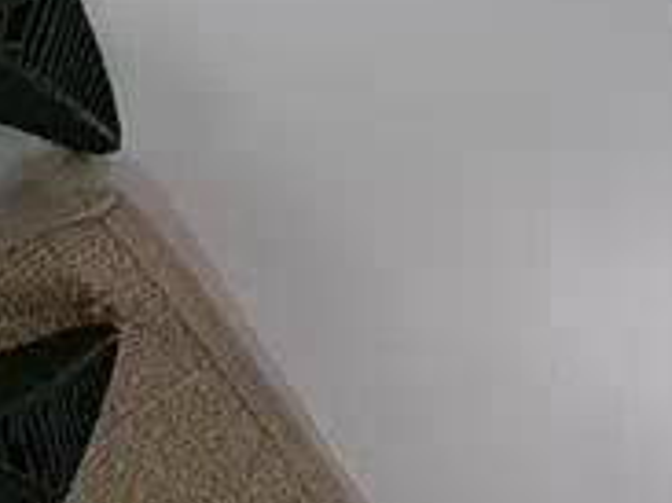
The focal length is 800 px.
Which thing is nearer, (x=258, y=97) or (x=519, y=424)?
(x=258, y=97)

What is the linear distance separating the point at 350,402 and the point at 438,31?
112 mm

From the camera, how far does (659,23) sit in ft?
0.88

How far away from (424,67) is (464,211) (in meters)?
0.04

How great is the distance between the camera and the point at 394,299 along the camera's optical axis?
231 mm

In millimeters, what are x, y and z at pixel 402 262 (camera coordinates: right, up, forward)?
(20, -3, 232)

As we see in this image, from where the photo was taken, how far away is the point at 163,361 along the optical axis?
0.20 metres

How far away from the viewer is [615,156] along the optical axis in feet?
0.86

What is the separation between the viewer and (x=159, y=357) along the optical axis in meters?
0.20

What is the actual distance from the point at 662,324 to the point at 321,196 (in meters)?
0.14

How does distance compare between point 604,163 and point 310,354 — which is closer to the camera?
point 310,354

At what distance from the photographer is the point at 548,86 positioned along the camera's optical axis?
0.819 ft

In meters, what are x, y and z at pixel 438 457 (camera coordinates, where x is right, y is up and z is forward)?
(0.031, -0.062, 0.238)

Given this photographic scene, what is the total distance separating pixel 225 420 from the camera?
0.21 meters

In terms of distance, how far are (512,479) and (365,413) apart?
2.26 inches

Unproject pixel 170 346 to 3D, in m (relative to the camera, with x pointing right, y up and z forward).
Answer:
(-0.041, -0.024, 0.204)

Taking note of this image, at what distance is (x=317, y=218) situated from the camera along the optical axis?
0.22 m

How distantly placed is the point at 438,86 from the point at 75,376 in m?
0.13

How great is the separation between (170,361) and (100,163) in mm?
52

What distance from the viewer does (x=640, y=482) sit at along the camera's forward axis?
0.27 meters

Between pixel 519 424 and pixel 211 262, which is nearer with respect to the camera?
pixel 211 262
